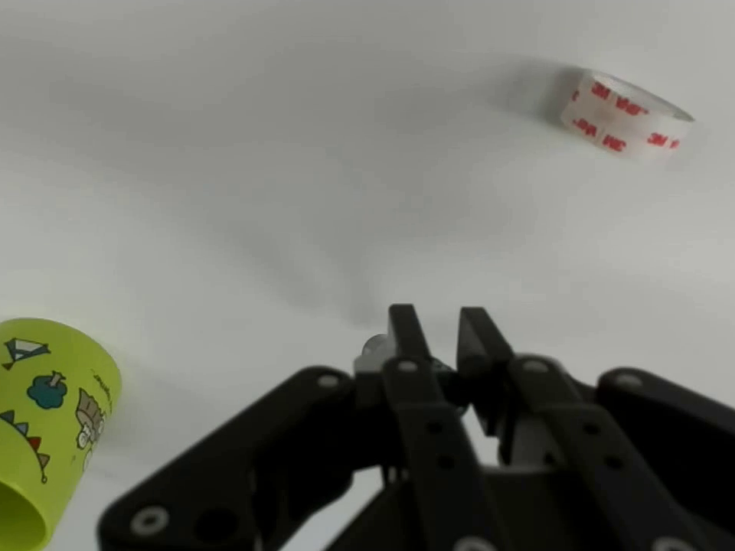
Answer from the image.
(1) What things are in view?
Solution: There is a lime-green cup with cartoon drawings, a clear roll of tape with red 3M lettering, a black gripper, and a small, mostly hidden shiny object by the gripper.
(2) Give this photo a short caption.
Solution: Robot gripper above a white surface
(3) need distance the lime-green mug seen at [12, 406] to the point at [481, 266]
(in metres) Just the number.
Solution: 0.239
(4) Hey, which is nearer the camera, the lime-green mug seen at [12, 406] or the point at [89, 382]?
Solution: lime-green mug seen at [12, 406]
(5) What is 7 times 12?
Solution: 7 times 12 is 84.
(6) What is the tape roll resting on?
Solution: The tape roll is resting on a plain white surface.
